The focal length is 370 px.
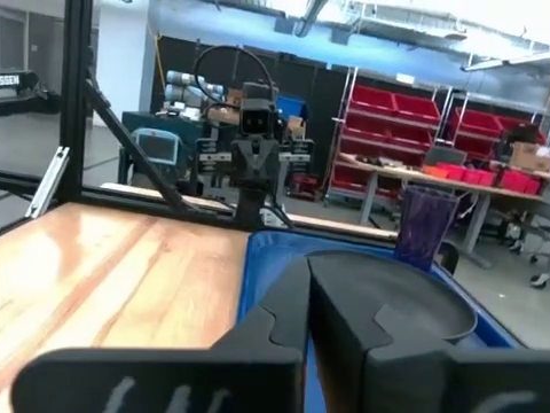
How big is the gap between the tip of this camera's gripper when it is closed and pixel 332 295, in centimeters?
3.0

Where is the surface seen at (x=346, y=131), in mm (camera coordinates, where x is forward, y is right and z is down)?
(4016, 768, -806)

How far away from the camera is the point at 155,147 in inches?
98.76

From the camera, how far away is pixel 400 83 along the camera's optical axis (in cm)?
431.4

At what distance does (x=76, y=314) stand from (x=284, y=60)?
13.317ft

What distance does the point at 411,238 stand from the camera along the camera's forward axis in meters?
0.69

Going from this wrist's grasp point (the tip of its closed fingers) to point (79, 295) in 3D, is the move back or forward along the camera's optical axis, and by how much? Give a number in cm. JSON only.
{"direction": "forward", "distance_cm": 32.2}

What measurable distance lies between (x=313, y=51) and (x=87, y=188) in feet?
14.88

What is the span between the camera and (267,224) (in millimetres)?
773

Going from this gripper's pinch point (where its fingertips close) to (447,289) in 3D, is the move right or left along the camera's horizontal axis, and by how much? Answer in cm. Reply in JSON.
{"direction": "right", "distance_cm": 26.3}

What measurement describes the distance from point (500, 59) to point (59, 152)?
537.7 cm

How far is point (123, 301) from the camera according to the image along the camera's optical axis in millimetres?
439

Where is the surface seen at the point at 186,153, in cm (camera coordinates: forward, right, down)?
(266.1, -63.8, -38.2)

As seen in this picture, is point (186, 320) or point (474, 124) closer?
point (186, 320)

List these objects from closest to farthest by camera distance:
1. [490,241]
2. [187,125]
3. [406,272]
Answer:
[406,272] → [187,125] → [490,241]

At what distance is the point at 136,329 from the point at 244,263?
0.24 metres

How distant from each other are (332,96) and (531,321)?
9.089 feet

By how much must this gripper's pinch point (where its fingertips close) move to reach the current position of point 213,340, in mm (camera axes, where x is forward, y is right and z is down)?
(296, -76, 127)

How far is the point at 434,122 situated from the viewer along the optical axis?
404.2 cm

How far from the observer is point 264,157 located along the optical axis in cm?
54.6

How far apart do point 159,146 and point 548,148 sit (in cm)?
362.3

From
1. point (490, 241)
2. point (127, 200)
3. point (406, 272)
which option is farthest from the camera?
point (490, 241)

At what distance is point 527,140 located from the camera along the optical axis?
4000 mm

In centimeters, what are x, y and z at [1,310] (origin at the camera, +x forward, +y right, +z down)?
(38.0, -28.7, 10.9)

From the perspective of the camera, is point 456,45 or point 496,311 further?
point 456,45

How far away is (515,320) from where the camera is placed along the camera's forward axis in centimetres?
261.2
